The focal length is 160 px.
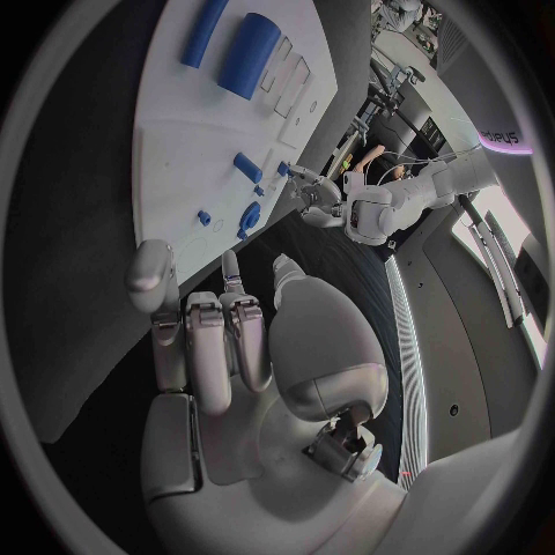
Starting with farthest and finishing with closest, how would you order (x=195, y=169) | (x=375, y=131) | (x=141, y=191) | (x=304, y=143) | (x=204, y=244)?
1. (x=375, y=131)
2. (x=304, y=143)
3. (x=204, y=244)
4. (x=195, y=169)
5. (x=141, y=191)

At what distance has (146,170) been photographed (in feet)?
0.275

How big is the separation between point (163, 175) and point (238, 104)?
0.314 feet

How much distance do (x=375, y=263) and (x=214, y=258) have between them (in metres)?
2.735

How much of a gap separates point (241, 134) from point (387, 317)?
7.236 feet

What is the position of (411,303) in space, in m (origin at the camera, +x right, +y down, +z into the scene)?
(1.853, 0.282, 1.602)

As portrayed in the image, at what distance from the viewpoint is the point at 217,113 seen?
11.0cm

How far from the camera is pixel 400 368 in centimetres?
124.1

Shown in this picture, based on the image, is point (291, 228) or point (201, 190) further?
point (291, 228)

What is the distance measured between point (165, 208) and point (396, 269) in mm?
3107

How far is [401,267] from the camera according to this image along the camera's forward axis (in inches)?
84.34

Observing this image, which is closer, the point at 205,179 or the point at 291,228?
the point at 205,179

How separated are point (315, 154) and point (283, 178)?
19.5cm

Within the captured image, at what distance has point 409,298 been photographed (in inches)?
65.42

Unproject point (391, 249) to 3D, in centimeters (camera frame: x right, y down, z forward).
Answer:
(228.4, -43.7, 249.1)

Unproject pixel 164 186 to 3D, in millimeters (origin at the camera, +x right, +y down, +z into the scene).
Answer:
(-96, -64, 109)

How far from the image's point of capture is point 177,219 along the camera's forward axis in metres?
0.147

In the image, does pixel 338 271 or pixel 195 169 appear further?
pixel 338 271

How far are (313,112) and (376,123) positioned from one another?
163.5 centimetres

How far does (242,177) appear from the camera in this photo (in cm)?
21.1

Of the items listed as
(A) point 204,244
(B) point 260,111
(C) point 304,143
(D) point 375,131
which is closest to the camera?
(B) point 260,111

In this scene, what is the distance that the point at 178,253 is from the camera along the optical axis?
0.668ft

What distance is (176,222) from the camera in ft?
0.488
